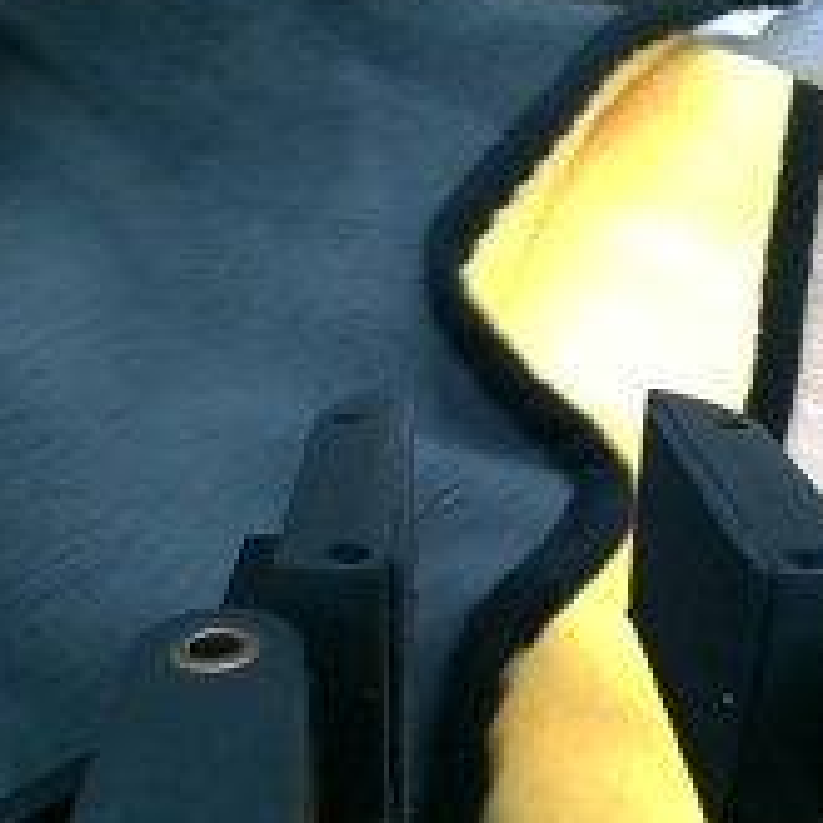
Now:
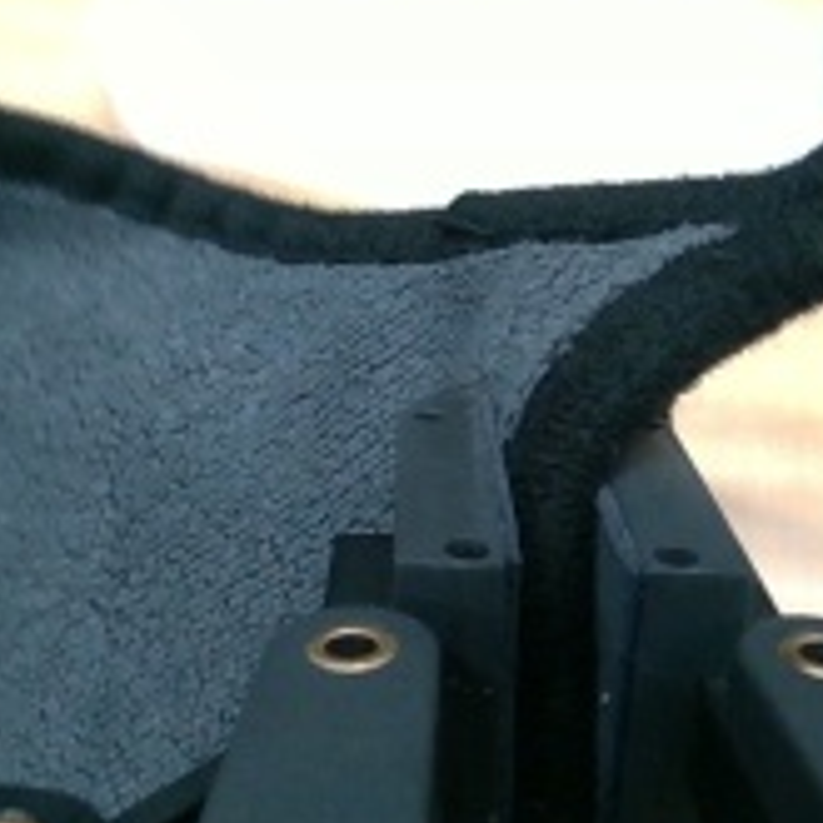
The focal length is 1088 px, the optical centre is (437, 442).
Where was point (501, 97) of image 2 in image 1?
out of view
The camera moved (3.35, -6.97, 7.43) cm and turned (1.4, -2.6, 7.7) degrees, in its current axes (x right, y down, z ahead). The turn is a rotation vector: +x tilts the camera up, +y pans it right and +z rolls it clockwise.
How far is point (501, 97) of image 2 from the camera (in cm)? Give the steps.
Same point in image 1: out of view, so can't triangulate
Depth ≈ 23.8 cm
